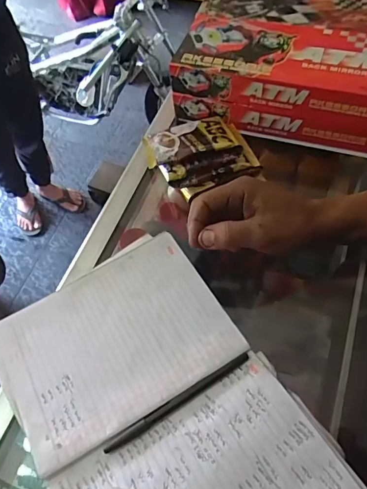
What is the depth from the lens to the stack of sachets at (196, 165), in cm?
47.5
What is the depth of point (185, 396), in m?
0.345
